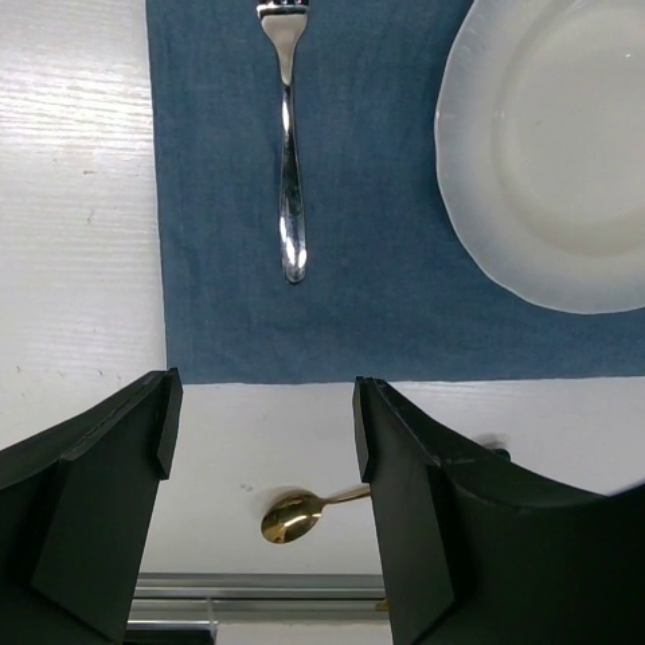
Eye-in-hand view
1. What lateral offset separates the fork at x=282, y=19 from the gripper's fingertips? Answer in millimetres. Use a full sentence.
The left/right displacement of the fork at x=282, y=19 relative to the tool tip is 3 mm to the right.
2. How far in the gripper's pointing direction does the fork at x=282, y=19 lie beyond the fingertips? Answer in millimetres. Use a full sentence.
Ignoring sideways offset, the fork at x=282, y=19 is ahead of the fingertips along the approach axis by 210 mm.
